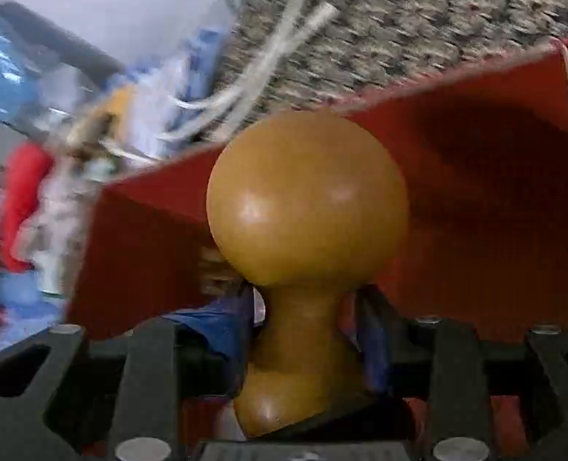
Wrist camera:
real distance the spot at pixel (236, 81) to the spot at pixel (430, 285): 12.4 in.
spatial distance the spot at pixel (318, 140) to the spot at pixel (17, 206): 23.8 in.
farther from camera (the spot at pixel (308, 395) vs the spot at pixel (430, 285)): The spot at pixel (430, 285).
depth of the spot at pixel (17, 206): 24.5 in.
